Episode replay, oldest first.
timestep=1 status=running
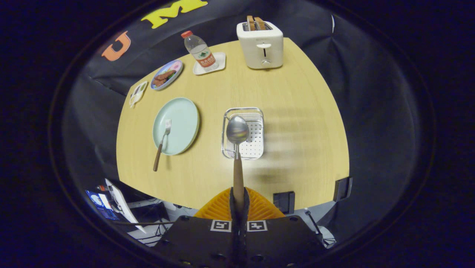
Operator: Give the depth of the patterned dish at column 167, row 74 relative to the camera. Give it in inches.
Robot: Approximately 16.1 inches.
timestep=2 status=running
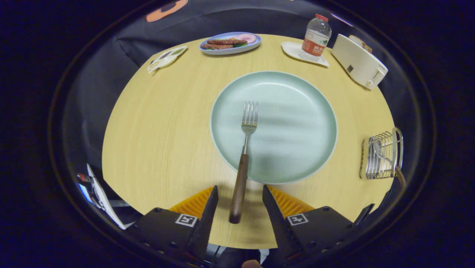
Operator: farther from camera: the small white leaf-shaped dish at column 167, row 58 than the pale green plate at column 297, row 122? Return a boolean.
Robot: True
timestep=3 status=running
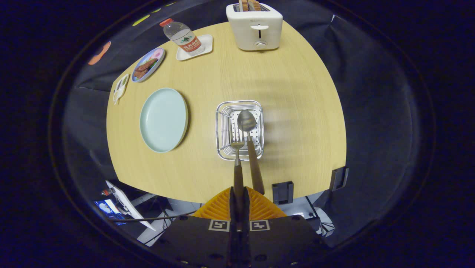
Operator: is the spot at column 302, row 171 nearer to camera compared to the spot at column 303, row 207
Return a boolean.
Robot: True
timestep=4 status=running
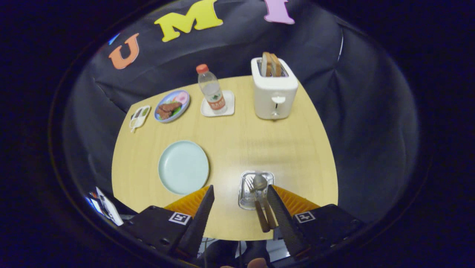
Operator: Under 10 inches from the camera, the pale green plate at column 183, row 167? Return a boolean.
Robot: False
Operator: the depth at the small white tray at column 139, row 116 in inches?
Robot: Approximately 19.6 inches.
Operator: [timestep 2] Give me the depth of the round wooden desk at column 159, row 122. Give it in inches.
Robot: Approximately 8.5 inches.
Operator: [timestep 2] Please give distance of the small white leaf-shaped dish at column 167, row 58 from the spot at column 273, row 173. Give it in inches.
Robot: Approximately 21.2 inches.
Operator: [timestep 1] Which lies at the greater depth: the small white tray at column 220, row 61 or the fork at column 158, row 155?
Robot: The small white tray.
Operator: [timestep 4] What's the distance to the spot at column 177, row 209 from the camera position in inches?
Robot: Approximately 2.9 inches.
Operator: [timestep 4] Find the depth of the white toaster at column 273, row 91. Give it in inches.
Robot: Approximately 10.8 inches.
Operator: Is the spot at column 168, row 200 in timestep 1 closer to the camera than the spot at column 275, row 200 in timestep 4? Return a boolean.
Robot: False
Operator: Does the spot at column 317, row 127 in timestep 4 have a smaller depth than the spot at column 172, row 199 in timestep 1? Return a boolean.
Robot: False
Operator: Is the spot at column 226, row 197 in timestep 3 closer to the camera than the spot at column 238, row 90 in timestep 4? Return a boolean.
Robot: True
